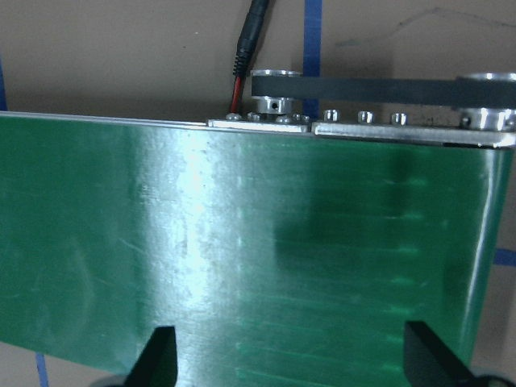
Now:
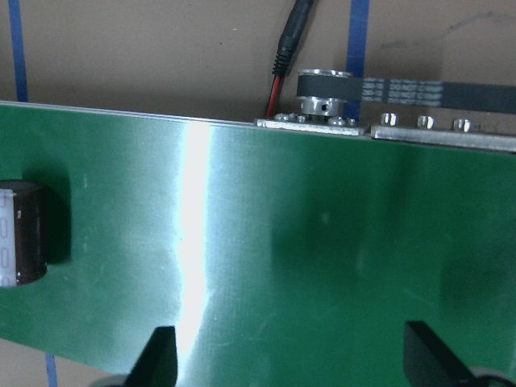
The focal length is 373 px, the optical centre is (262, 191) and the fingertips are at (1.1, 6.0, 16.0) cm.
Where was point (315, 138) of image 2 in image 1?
[261, 136]
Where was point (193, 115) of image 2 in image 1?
[160, 117]
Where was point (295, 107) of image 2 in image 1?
[254, 106]
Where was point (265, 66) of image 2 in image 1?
[227, 68]
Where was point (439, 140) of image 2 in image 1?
[374, 134]
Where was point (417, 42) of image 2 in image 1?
[369, 39]
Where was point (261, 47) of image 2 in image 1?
[222, 49]
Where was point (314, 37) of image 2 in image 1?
[271, 38]
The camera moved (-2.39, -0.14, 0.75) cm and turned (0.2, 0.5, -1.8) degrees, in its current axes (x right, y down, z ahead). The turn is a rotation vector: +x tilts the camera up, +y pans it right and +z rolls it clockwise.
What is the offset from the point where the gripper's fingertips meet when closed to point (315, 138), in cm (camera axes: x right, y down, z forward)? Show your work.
In image 1: (261, 136)
Lens distortion: small
With the camera's turn undone = (261, 136) rotated by (-0.2, -0.5, 1.8) degrees = (259, 137)
Disparity in x = 259 − 315 = -56 px
Pixels from centre = 259 − 262 = -3 px
Depth = (focal length × move right − pixels from centre × move ahead) / disparity = (373 × (-2.39) − (-3) × 0.75) / (-56) = (-891.47 − (-2.25)) / (-56) = -889.22 / (-56) = 15.9 cm
Right of the camera = (x − centre x) × depth / focal length = (315 − 262) × 15.9 / 373 = 2.3 cm
Down from the camera = (y − centre y) × depth / focal length = (138 − 191) × 15.9 / 373 = -2.3 cm
From the fingertips = (right, down, depth) − fingertips = (2.3, -2.3, 15.9) − (1.1, 6.0, 16.0) = (1.2, -8.3, -0.1) cm
Would closing now pinch that exact spot? no
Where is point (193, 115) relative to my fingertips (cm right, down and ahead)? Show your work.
In image 1: (160, 117)
Lens distortion: small
With the camera's turn undone = (160, 117) rotated by (-0.2, -0.5, 1.8) degrees = (159, 115)
Disparity in x = 159 − 193 = -34 px
Pixels from centre = 159 − 262 = -103 px
Depth = (focal length × move right − pixels from centre × move ahead) / disparity = (373 × (-2.39) − (-103) × 0.75) / (-34) = (-891.47 − (-77.25)) / (-34) = -814.22 / (-34) = 23.9 cm
Right of the camera = (x − centre x) × depth / focal length = (193 − 262) × 23.9 / 373 = -4.4 cm
Down from the camera = (y − centre y) × depth / focal length = (115 − 191) × 23.9 / 373 = -4.9 cm
From the fingertips = (right, down, depth) − fingertips = (-4.4, -4.9, 23.9) − (1.1, 6.0, 16.0) = (-5.5, -10.9, 7.9) cm
Would closing now pinch that exact spot? no
